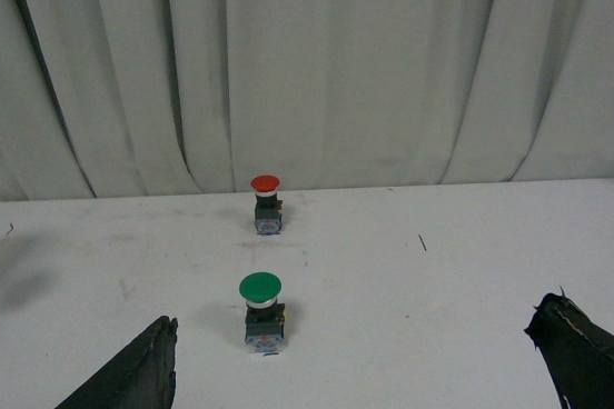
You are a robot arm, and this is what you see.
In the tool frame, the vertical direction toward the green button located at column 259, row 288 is down.
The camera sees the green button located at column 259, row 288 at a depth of 40.0 cm.
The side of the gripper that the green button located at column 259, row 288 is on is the left.
